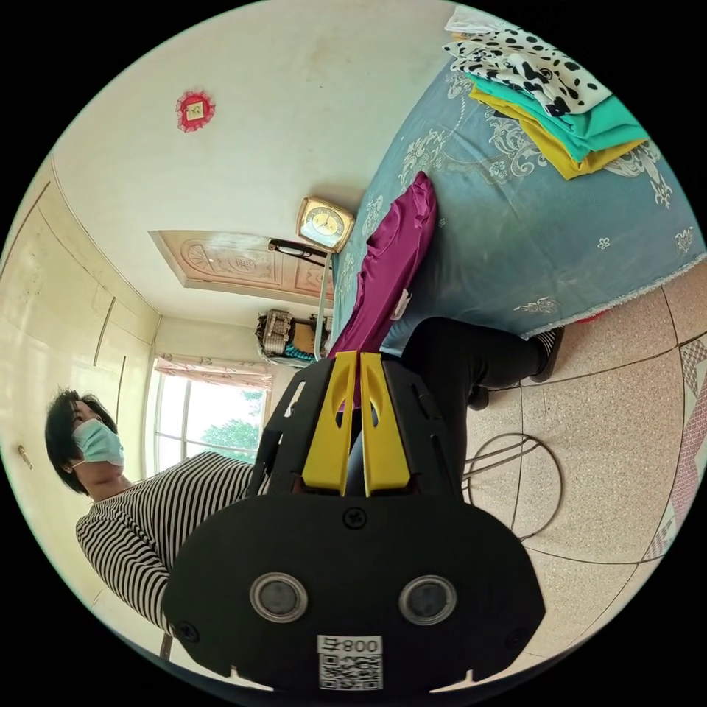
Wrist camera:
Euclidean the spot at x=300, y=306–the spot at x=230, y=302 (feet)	3.4
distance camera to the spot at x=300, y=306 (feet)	8.8
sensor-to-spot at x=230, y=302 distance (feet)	8.3
